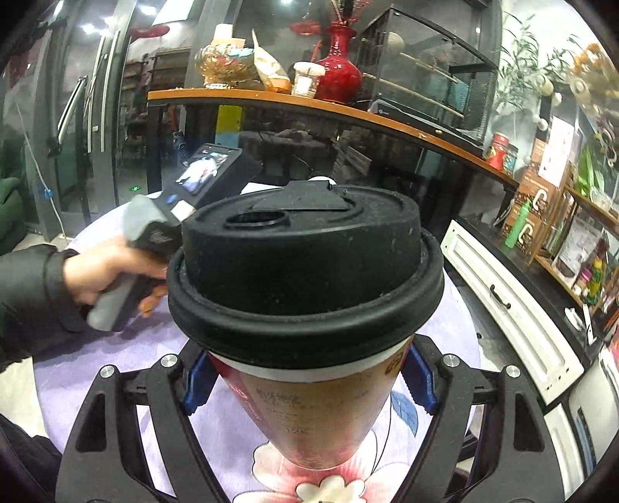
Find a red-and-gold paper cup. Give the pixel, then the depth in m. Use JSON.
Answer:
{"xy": [321, 410], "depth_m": 0.066}

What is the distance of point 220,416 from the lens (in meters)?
0.165

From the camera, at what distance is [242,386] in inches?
2.61

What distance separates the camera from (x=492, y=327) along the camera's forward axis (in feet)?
2.345

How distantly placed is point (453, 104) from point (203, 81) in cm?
135.3

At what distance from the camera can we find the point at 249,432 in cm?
15.9

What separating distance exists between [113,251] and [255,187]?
547 mm

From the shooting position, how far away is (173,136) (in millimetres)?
834

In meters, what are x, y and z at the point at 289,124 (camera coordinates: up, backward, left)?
(1.028, -1.754, 0.163)

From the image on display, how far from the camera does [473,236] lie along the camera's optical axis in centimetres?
74.2

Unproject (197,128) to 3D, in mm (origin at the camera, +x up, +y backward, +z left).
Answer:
(552, -890, 511)

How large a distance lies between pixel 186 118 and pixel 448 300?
115.3 cm

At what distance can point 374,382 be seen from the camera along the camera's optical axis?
6.5 centimetres

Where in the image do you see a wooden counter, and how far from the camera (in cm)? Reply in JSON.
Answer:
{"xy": [310, 105], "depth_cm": 60.5}

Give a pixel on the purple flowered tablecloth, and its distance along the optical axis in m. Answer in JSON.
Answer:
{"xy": [135, 348], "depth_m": 0.191}

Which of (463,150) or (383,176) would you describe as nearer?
(463,150)

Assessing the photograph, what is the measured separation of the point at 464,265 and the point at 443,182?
812mm

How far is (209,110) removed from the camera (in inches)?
34.98

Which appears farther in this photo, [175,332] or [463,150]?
[463,150]

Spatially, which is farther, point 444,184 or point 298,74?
point 444,184
